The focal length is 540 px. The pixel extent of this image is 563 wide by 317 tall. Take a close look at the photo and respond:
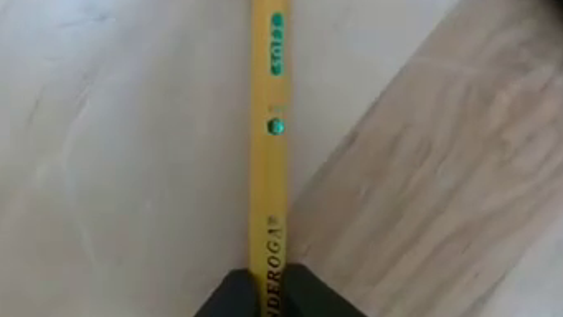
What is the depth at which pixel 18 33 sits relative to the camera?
89mm

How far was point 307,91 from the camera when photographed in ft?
0.32

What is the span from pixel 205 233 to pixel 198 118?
0.02 meters

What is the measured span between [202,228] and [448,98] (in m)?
0.05

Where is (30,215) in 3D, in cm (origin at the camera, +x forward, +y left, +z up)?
(9.2, 4.5, -1.0)

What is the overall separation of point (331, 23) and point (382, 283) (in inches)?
1.90

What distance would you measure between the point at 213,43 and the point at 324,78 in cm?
2.0

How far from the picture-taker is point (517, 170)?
0.10m

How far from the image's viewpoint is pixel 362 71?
0.322ft

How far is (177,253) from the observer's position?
0.315ft

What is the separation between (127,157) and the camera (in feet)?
0.31

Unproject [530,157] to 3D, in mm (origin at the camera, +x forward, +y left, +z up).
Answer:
(104, -45, 0)

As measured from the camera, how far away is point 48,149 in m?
0.09

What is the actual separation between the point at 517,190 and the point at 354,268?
3.4cm

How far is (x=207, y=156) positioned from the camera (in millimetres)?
95

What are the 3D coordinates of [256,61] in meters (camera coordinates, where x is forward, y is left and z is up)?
(0.092, 0.004, 0.016)

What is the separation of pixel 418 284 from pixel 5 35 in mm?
87

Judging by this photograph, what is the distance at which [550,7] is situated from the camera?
10.2cm
